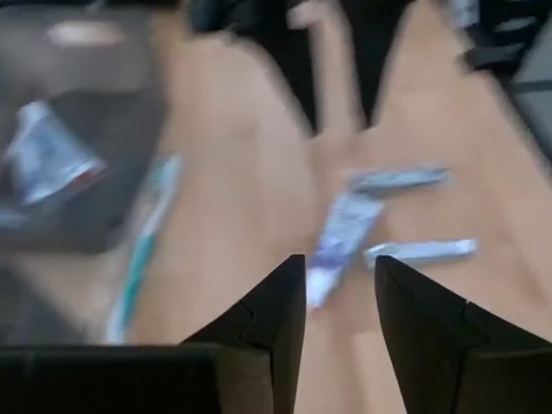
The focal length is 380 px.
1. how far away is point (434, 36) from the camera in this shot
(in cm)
~41.1 centimetres
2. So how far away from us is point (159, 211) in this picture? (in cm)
~29.9 centimetres
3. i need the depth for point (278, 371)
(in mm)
~68 millimetres
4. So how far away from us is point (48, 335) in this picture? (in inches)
~10.0 inches
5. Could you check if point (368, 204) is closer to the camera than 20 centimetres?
no
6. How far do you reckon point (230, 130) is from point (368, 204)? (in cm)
~14.5 centimetres
